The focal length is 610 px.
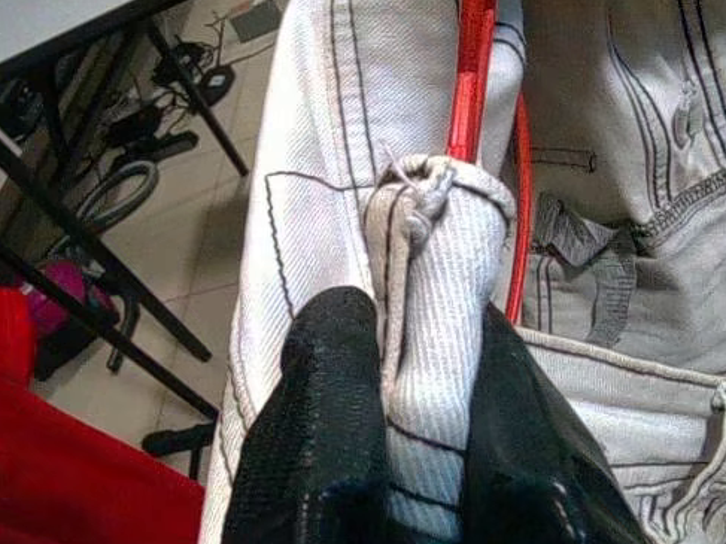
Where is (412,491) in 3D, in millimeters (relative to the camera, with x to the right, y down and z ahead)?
(5, 24, 67)

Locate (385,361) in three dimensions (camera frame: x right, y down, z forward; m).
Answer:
(0.002, 0.010, 0.068)

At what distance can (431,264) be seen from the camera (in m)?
0.07

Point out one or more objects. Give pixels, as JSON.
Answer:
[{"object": "red hanger", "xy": [476, 33]}]

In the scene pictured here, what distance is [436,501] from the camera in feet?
0.21

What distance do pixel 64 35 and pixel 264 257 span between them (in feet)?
2.26

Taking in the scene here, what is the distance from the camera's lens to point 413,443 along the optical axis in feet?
0.22

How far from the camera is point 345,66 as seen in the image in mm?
128

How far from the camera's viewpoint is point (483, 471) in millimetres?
61

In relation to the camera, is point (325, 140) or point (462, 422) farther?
point (325, 140)

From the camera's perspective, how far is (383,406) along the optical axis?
69 millimetres

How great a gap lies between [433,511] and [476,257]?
1.11 inches

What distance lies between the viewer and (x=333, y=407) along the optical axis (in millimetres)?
61

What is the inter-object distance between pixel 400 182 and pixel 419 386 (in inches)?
0.97

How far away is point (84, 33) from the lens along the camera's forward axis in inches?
26.31

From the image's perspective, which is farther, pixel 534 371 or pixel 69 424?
pixel 69 424

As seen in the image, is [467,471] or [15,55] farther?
[15,55]

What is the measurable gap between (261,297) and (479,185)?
5.9cm
